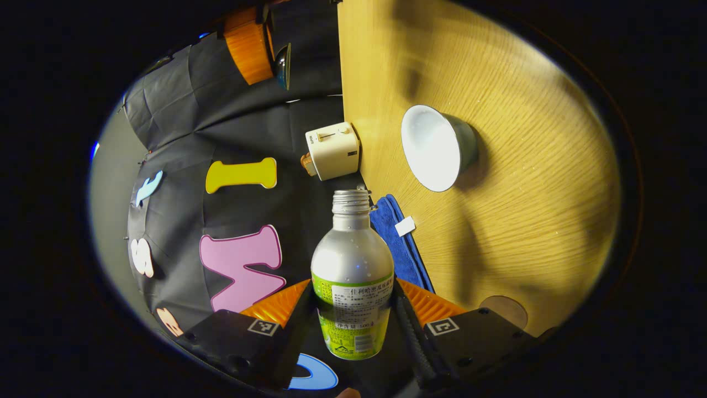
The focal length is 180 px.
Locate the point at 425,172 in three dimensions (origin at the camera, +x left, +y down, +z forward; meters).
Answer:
(-0.062, -0.032, 0.155)

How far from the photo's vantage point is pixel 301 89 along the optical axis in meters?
0.73

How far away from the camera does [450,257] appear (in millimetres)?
219

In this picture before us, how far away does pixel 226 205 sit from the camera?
1.795ft

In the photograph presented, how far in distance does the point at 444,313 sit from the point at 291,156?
777mm

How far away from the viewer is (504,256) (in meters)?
0.12

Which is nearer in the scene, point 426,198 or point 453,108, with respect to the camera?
point 453,108

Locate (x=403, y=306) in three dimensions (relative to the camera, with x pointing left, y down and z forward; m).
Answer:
(-0.027, 0.070, 0.088)

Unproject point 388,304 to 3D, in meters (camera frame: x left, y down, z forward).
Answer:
(-0.022, 0.082, 0.107)

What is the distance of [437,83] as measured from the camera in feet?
0.44

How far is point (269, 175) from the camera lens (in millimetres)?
657

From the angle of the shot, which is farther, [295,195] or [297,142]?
[297,142]

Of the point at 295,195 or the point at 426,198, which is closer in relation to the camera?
the point at 426,198

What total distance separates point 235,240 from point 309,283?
52.1cm

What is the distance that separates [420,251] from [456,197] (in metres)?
0.18

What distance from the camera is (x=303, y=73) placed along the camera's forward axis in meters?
0.66

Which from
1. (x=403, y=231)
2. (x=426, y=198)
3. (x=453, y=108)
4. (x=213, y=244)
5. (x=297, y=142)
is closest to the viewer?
(x=453, y=108)

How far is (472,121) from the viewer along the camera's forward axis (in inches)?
4.62

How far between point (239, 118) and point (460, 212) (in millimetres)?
1140

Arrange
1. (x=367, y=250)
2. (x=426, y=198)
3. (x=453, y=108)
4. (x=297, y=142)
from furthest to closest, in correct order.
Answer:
1. (x=297, y=142)
2. (x=426, y=198)
3. (x=453, y=108)
4. (x=367, y=250)

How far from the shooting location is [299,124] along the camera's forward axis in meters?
0.80

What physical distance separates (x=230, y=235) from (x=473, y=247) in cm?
66.1

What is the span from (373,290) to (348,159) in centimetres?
60.3
